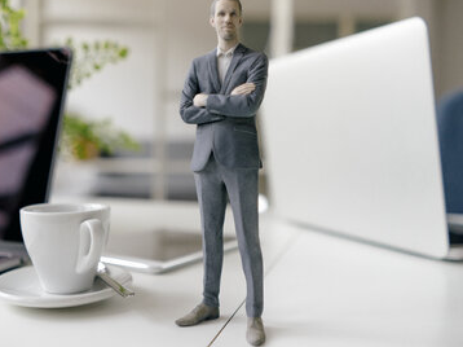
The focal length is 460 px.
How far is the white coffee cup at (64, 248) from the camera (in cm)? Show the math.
Edge pixels: (64, 203), (64, 294)
Real size ≈ 8.5 cm
Size in pixels = 294 - 203 = 91 px
Distance = focal length × real size / size in pixels = 460 × 8.5 / 91 = 43.0 cm
